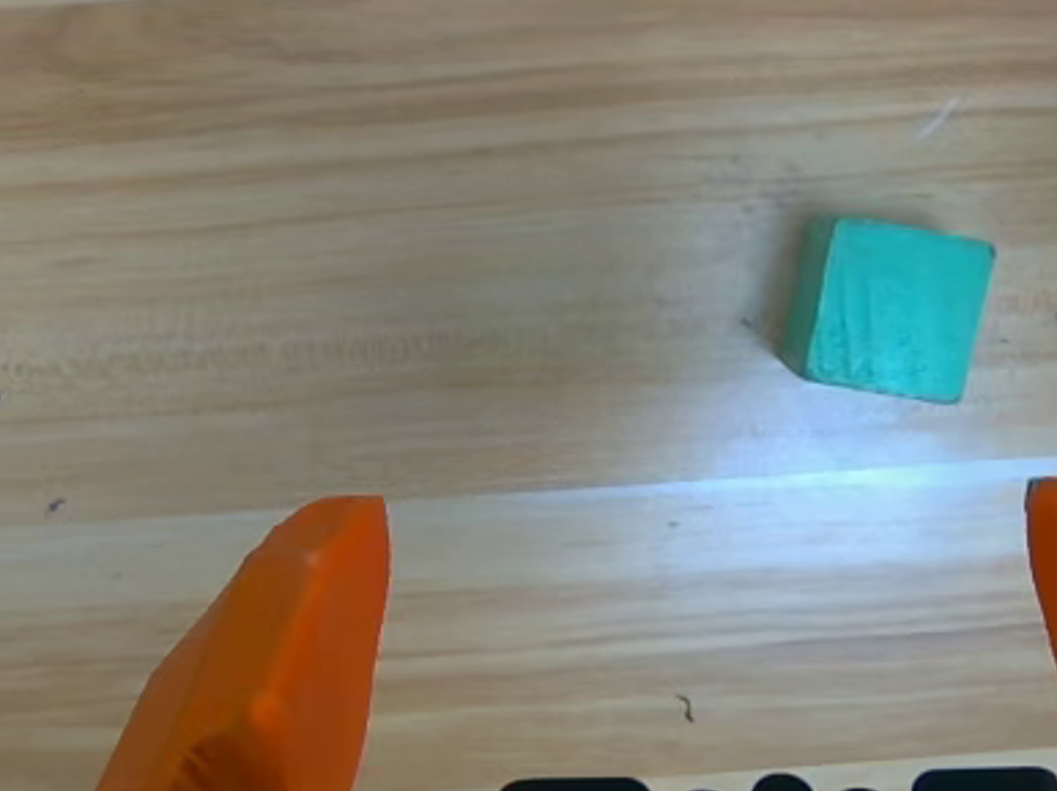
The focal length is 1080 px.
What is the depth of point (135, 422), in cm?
30.3
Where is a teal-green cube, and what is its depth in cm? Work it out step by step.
Location: (894, 296)
Edges: (872, 389), (902, 225)
Span in pixels = √((902 − 872)² + (389 − 225)²) = 167 px
Physical span ≈ 4.0 cm
Depth = focal length × physical span ÷ span in pixels = 1080 × 4.0 ÷ 167 = 25.9 cm
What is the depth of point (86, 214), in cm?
29.1
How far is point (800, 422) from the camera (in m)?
0.31
